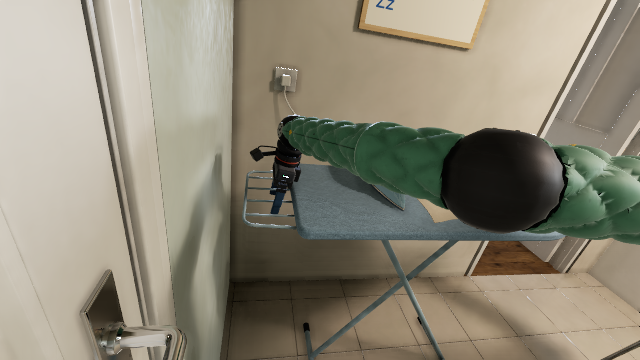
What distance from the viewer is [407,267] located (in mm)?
1771

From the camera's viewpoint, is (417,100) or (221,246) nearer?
(221,246)

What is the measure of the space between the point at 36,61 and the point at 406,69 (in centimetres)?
122.4

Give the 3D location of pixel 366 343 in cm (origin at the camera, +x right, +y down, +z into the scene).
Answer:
(22.4, 78.8, 137.5)

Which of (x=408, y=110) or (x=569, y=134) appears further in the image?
(x=569, y=134)

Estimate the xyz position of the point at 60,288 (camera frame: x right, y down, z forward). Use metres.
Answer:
(-0.163, 0.068, 0.179)

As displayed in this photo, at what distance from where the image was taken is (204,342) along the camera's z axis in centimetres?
72.1

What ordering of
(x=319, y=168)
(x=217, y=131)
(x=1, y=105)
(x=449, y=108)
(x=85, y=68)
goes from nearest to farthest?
(x=1, y=105)
(x=85, y=68)
(x=217, y=131)
(x=319, y=168)
(x=449, y=108)

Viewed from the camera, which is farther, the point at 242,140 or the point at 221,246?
the point at 242,140

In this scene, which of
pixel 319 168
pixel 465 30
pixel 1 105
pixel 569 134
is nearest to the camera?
pixel 1 105

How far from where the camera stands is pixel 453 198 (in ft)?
1.01

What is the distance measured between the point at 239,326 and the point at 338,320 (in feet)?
1.61

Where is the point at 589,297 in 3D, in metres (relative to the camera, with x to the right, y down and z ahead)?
(1.811, 0.789, 1.916)

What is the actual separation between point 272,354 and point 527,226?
1281mm

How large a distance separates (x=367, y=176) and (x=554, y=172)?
0.686 ft

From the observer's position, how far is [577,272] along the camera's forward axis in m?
2.13

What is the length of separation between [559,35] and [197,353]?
175.8cm

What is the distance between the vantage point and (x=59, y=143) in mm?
170

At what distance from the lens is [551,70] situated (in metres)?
1.31

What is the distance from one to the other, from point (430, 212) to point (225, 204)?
2.389 ft

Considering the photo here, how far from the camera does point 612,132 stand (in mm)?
1807

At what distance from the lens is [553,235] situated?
0.82 m

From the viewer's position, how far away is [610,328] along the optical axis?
1.70m
